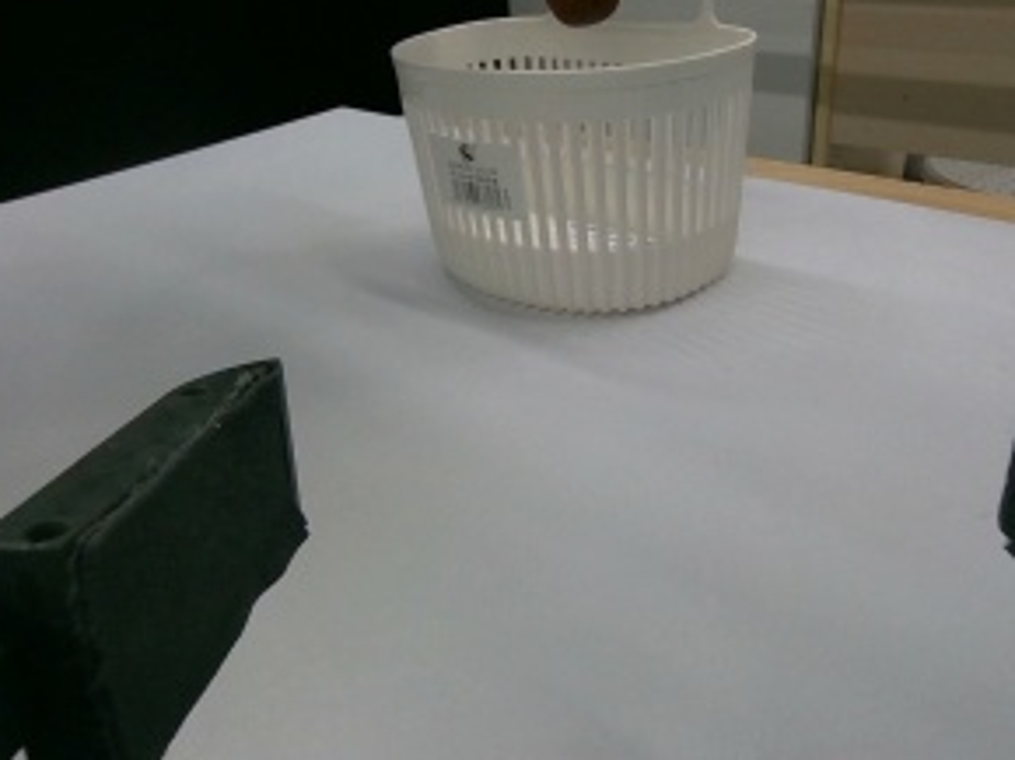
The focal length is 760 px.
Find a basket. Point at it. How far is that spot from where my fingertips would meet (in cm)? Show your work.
Where the fingertips would meet: at (639, 383), depth: about 11.2 cm
Basket: at (582, 159), depth: about 28.4 cm
Forward = object depth - fingertip depth = 28.4 - 11.2 = 17.2 cm
Right of the fingertips: about -0.8 cm
Down from the fingertips: about -7.3 cm
Total distance = sqrt(forward^2 + right^2 + down^2) = sqrt(17.2^2 + (-0.8)^2 + (-7.3)^2) = 18.7 cm
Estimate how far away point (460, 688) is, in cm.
17.2
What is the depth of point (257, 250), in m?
0.410
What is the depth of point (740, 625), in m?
0.183
